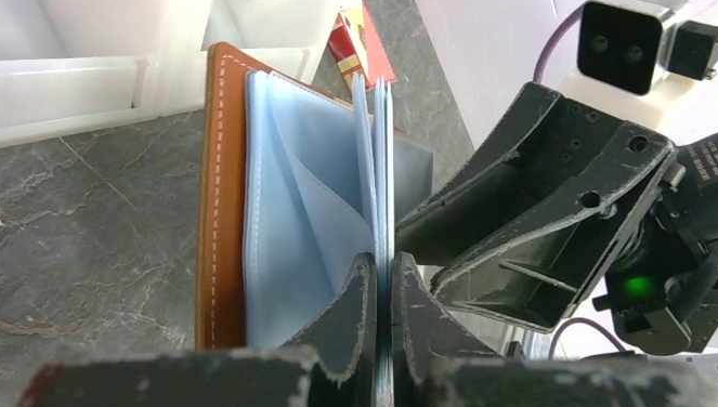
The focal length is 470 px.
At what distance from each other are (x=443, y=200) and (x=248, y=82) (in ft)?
0.330

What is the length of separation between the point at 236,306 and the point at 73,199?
0.372ft

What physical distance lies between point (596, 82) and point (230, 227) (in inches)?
7.93

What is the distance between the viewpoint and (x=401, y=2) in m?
0.599

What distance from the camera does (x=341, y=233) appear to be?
14.2 centimetres

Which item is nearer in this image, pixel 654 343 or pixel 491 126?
pixel 654 343

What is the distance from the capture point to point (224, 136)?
12.9 cm

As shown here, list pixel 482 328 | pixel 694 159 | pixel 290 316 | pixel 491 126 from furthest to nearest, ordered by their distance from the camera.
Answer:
pixel 491 126 > pixel 482 328 > pixel 694 159 > pixel 290 316

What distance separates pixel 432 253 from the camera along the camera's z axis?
21.2 cm

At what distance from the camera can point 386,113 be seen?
0.135 meters

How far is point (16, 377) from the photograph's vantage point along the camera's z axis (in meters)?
0.168

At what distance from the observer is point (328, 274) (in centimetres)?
14.7

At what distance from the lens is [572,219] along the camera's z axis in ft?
0.607

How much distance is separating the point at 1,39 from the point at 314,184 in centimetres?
15.0

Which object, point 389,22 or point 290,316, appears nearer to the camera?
point 290,316

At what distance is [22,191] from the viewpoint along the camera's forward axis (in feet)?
0.610

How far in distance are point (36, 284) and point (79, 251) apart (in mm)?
20

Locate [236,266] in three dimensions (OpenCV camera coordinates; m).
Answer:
(-0.033, 0.017, 0.129)

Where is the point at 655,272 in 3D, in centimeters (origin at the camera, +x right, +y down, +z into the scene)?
(19.2, 4.4, 28.7)

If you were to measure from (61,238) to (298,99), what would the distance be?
11.8 cm

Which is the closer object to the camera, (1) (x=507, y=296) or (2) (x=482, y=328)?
(1) (x=507, y=296)

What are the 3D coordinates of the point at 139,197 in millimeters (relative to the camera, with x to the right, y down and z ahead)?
(-101, -3, 224)

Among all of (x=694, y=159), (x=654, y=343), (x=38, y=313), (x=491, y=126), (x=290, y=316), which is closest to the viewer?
(x=290, y=316)
